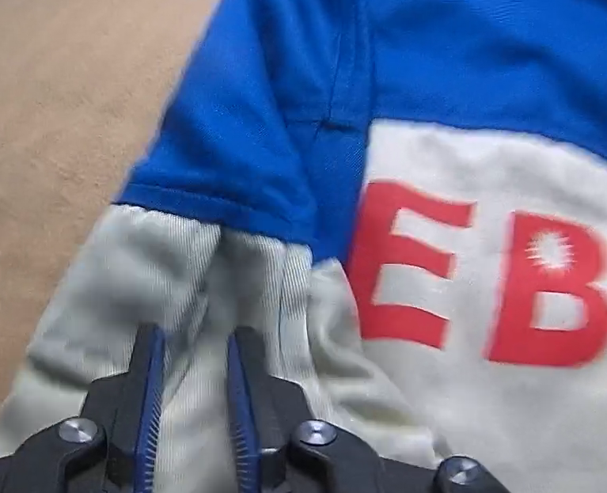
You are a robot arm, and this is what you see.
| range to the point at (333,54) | 7 inches |
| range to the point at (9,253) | 6 inches |
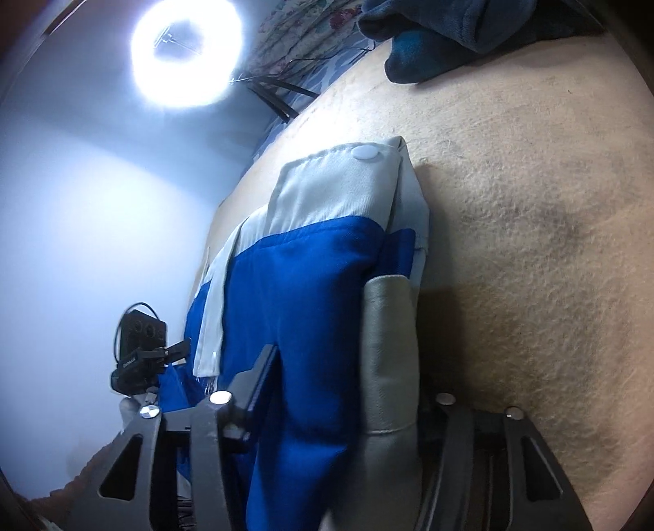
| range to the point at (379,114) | 8 inches |
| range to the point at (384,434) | 3 inches |
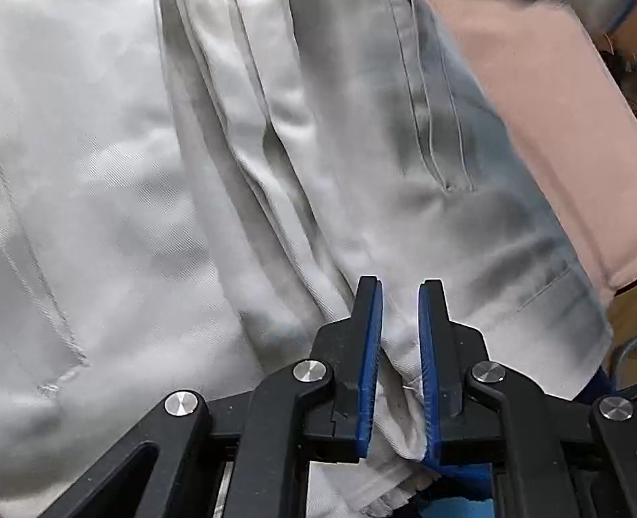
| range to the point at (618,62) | 36 inches |
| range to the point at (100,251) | 6 inches |
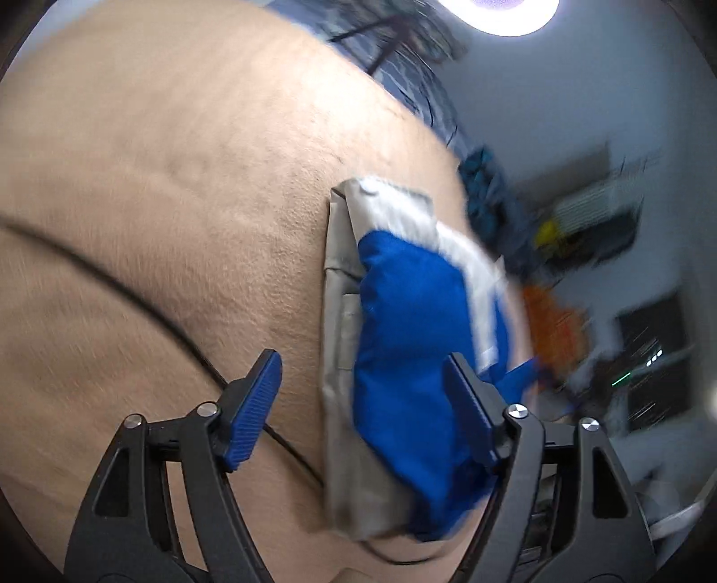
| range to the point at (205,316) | 5 inches |
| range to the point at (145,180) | 4 inches |
